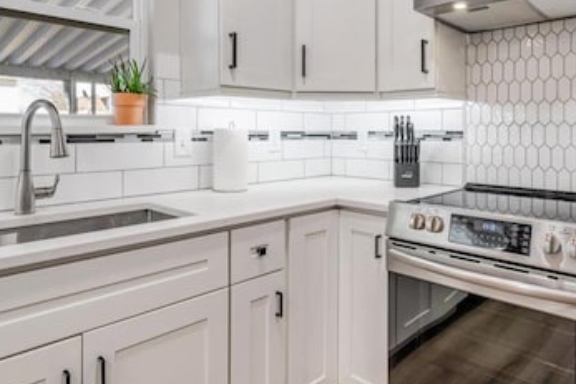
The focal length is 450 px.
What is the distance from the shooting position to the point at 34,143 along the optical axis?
1.78m

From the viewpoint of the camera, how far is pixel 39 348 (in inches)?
50.3

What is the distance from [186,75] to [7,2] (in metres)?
0.68

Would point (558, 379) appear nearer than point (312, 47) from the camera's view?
Yes

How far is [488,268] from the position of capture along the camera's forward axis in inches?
54.9

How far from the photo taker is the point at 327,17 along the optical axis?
6.76 feet

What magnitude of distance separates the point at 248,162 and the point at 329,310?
829 millimetres

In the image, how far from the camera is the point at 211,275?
5.15 feet

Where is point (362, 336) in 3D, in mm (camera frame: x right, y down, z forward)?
(324, 583, 1904)

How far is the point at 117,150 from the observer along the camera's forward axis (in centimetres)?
197

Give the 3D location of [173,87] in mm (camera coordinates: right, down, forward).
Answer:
(-510, -492, 2103)

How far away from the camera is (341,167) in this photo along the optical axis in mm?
2706

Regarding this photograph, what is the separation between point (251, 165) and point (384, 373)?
3.84 ft

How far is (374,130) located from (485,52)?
0.75m

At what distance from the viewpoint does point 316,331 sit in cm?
193

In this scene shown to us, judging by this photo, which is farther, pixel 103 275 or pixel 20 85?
pixel 20 85

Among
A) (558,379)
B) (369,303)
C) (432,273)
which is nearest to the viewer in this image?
(558,379)

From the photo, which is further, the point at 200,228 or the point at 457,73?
the point at 457,73

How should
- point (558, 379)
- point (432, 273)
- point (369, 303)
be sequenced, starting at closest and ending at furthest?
point (558, 379) < point (432, 273) < point (369, 303)

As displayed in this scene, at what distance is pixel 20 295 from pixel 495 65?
6.40 ft

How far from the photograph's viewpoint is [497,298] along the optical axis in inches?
54.8

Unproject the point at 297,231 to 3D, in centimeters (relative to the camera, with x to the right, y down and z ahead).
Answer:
(5, 15, 180)

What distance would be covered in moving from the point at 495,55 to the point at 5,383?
2.08 metres
